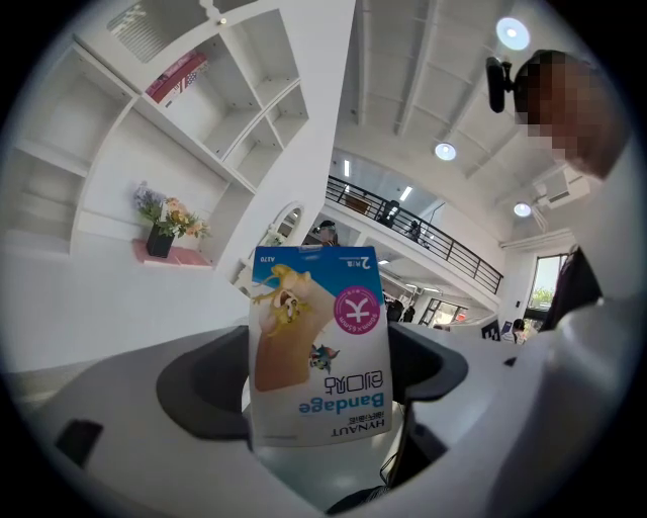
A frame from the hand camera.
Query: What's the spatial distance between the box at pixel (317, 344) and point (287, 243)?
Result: About 205.2 cm
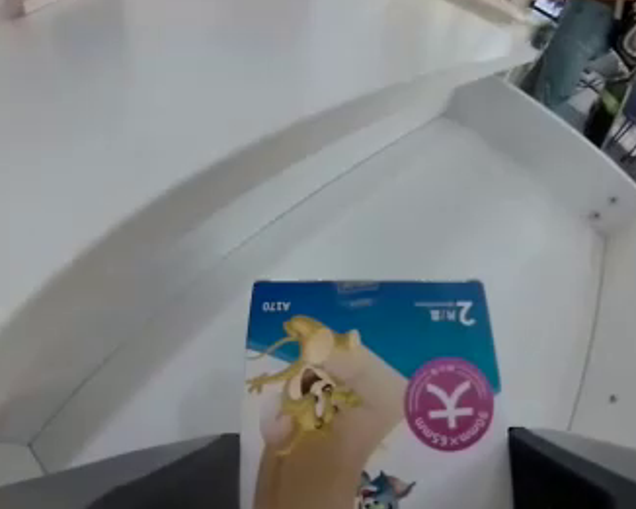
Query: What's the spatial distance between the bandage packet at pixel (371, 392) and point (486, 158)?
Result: About 34.2 cm
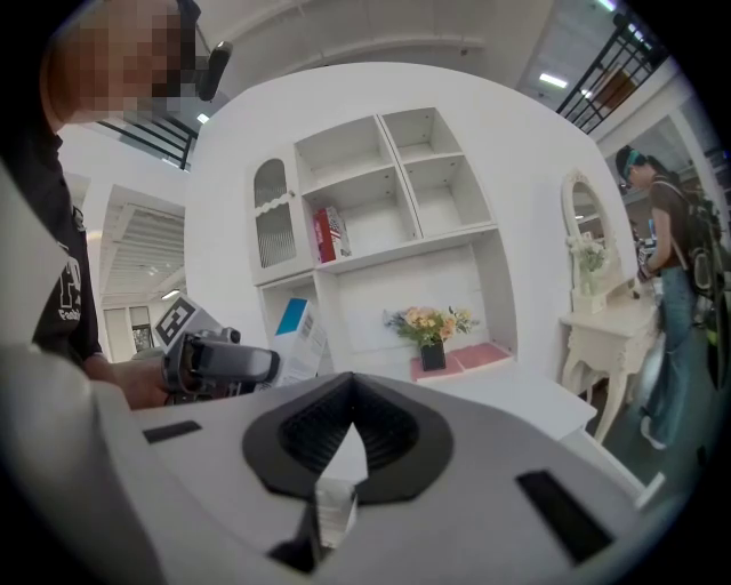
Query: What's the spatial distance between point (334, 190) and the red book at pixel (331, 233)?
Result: About 18.8 cm
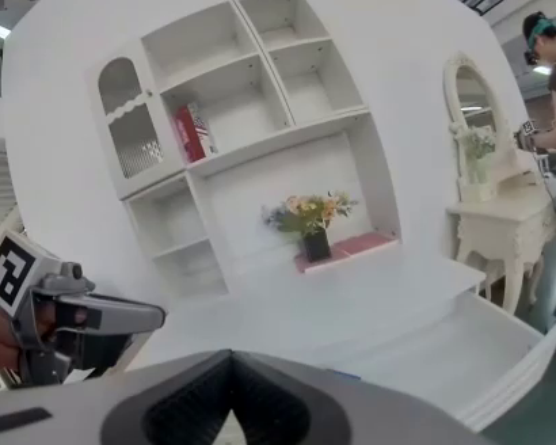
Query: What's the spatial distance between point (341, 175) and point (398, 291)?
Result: About 61.3 cm
